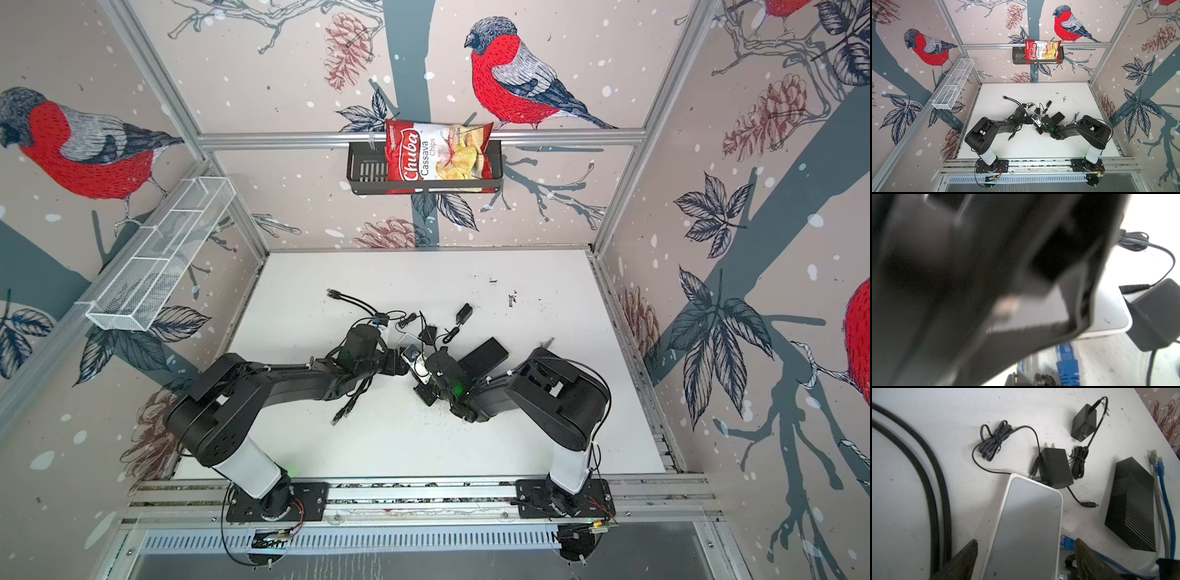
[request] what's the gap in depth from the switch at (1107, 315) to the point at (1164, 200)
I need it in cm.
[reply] 11.9cm
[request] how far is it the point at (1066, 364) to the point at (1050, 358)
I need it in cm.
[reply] 1.7cm
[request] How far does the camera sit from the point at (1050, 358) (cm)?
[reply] 11.1cm
